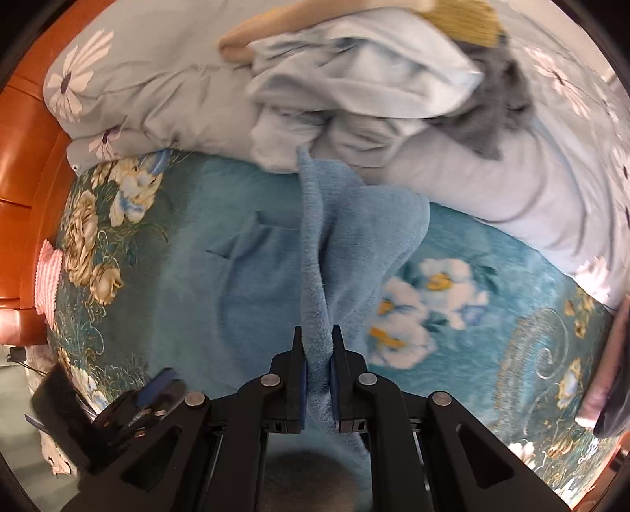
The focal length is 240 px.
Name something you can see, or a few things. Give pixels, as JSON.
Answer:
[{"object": "grey floral duvet", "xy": [150, 79]}, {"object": "garment", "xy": [315, 236]}, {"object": "pink cloth", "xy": [47, 272]}]

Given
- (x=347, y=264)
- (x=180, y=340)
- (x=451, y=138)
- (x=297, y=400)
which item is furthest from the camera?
(x=180, y=340)

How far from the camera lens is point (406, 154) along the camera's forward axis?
211mm

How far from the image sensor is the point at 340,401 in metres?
0.072

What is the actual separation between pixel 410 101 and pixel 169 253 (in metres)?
0.343

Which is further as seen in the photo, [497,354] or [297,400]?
[497,354]

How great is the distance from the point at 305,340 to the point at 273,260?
0.174 meters

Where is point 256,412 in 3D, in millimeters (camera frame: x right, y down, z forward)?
(-17, 44, 63)

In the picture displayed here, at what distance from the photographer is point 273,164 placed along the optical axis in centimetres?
25.2

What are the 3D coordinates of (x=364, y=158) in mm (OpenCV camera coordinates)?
(51, -108, 218)

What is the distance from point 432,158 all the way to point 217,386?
1.169 feet

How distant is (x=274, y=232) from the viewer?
0.268m

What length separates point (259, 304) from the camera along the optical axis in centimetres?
26.3

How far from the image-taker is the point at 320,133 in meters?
0.226

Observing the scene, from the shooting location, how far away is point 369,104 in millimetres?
159

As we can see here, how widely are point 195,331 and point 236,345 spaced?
0.065 meters

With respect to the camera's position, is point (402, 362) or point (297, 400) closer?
point (297, 400)

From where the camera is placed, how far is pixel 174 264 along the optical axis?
30.0cm
